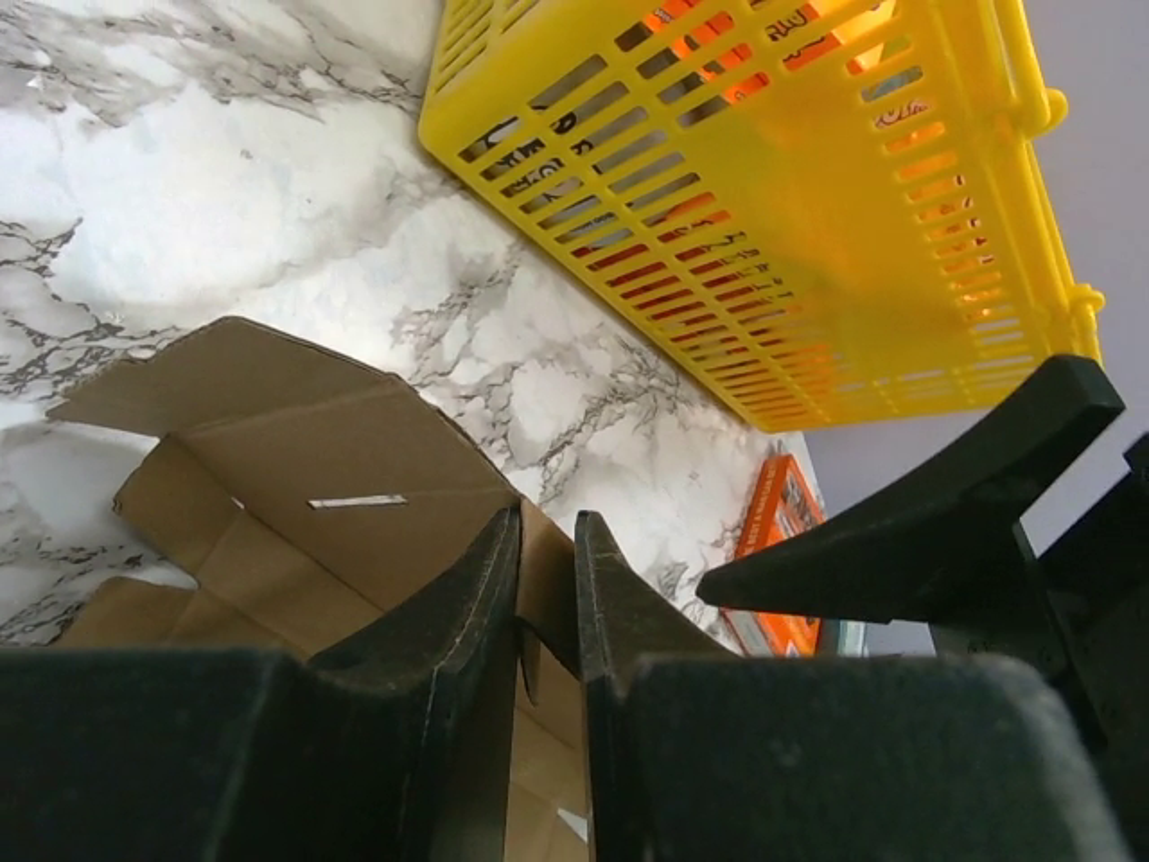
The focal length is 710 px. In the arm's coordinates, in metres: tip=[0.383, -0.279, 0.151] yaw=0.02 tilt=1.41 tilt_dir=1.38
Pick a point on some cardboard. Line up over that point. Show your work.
Cardboard: pixel (306, 485)
Going straight down, the gripper lands at: (242, 607)
Gap right in the image ≈ -0.015 m (measured parallel to the ground, though from here the point appears right of the landing spot)
Gap up in the image ≈ 0.024 m
Image right, in the arm's axes = (cos(yaw), sin(yaw)) = (cos(0.02), sin(0.02)) = (1.000, 0.020)
Image up, in the arm's axes = (-sin(yaw), cos(yaw)) = (-0.020, 1.000)
Move = gap right × image right + gap up × image up = -0.015 × (1.000, 0.020) + 0.024 × (-0.020, 1.000) = (-0.015, 0.024) m
Target = tip + move = (0.383, -0.279) + (-0.015, 0.024) = (0.368, -0.255) m
Length of the move = √((-0.015)² + 0.024²) = 0.028 m
Lined up before the move (within 0.02 m)? 0.028 ≥ 0.02, so no
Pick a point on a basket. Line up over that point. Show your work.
Basket: pixel (796, 187)
Going straight down, the gripper lands at: (242, 607)
Gap right in the image ≈ 0.146 m
Gap up in the image ≈ 0.195 m
Image right, in the arm's axes = (cos(yaw), sin(yaw)) = (cos(0.02), sin(0.02)) = (1.000, 0.020)
Image up, in the arm's axes = (-sin(yaw), cos(yaw)) = (-0.020, 1.000)
Move = gap right × image right + gap up × image up = 0.146 × (1.000, 0.020) + 0.195 × (-0.020, 1.000) = (0.142, 0.198) m
Target = tip + move = (0.383, -0.279) + (0.142, 0.198) = (0.525, -0.081) m
Length of the move = √(0.142² + 0.198²) = 0.244 m
Lined up before the move (within 0.02 m)? 0.244 ≥ 0.02, so no
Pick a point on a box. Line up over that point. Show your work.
Box: pixel (783, 510)
Going straight down, the gripper lands at: (242, 607)
Gap right in the image ≈ 0.394 m
Gap up in the image ≈ 0.132 m
Image right, in the arm's axes = (cos(yaw), sin(yaw)) = (cos(0.02), sin(0.02)) = (1.000, 0.020)
Image up, in the arm's axes = (-sin(yaw), cos(yaw)) = (-0.020, 1.000)
Move = gap right × image right + gap up × image up = 0.394 × (1.000, 0.020) + 0.132 × (-0.020, 1.000) = (0.391, 0.140) m
Target = tip + move = (0.383, -0.279) + (0.391, 0.140) = (0.774, -0.139) m
Length of the move = √(0.391² + 0.140²) = 0.415 m
Lined up before the move (within 0.02 m)? 0.415 ≥ 0.02, so no
